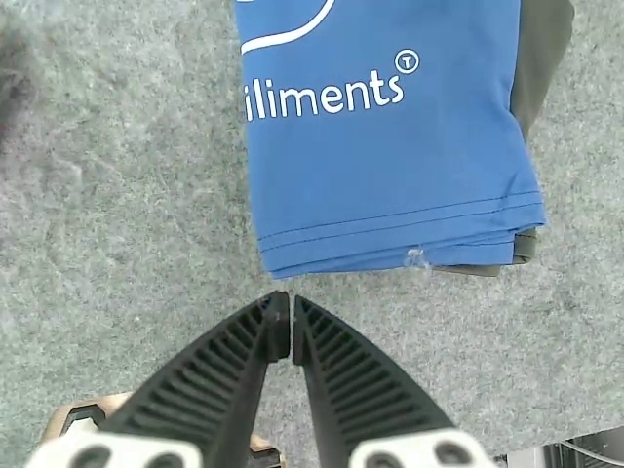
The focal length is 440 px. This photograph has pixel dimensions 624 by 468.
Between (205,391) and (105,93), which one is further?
(105,93)

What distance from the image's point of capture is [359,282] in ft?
0.903

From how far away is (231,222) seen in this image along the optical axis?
0.255m

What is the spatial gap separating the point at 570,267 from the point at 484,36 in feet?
0.557

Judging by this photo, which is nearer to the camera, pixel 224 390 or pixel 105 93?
pixel 224 390

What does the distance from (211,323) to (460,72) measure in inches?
7.72

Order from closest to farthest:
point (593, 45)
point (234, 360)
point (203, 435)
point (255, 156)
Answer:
point (203, 435)
point (234, 360)
point (255, 156)
point (593, 45)

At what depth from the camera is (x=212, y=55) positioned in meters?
0.242

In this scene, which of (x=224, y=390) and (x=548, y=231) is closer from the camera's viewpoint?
(x=224, y=390)

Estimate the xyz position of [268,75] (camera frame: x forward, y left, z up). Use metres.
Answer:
(0.217, 0.026, 0.078)

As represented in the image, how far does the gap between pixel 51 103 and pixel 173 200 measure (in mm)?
78

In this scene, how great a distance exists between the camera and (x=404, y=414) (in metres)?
0.087

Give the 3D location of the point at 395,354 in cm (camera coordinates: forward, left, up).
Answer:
(28.6, -4.8, -7.8)

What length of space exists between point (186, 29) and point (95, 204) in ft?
0.350

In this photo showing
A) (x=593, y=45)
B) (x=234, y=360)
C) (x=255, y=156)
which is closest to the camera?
(x=234, y=360)

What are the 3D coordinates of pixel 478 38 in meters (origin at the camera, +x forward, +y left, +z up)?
(0.228, -0.081, 0.101)

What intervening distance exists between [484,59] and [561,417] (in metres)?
0.254

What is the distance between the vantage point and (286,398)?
27.5 centimetres

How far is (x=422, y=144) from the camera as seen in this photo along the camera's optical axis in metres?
0.230

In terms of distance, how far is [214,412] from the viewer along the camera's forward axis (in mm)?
86

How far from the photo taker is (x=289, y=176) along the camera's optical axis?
21.8 cm

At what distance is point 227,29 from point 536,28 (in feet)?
0.550

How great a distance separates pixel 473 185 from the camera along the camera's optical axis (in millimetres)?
232
